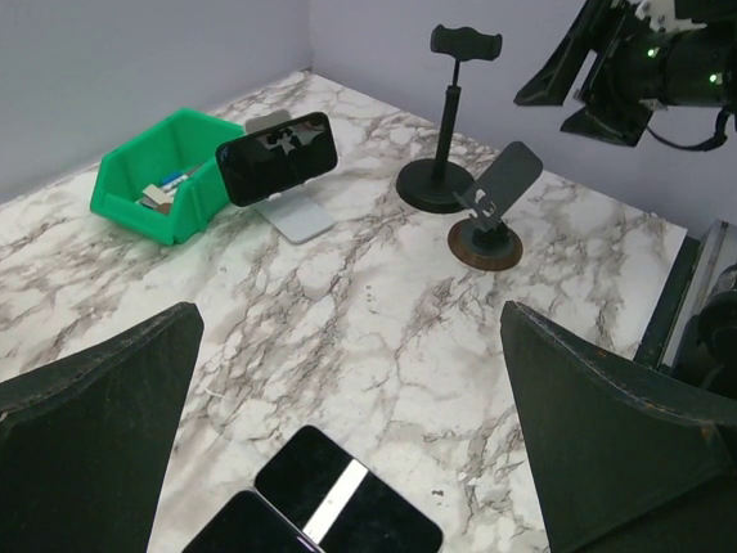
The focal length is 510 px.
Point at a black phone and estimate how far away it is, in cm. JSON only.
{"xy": [261, 163], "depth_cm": 58.2}
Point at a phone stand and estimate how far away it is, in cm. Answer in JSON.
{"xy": [430, 183], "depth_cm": 69.8}
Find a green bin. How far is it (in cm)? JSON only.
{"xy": [181, 144], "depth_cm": 68.6}
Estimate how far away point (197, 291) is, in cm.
54.7
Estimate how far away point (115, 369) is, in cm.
10.0
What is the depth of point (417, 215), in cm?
67.1
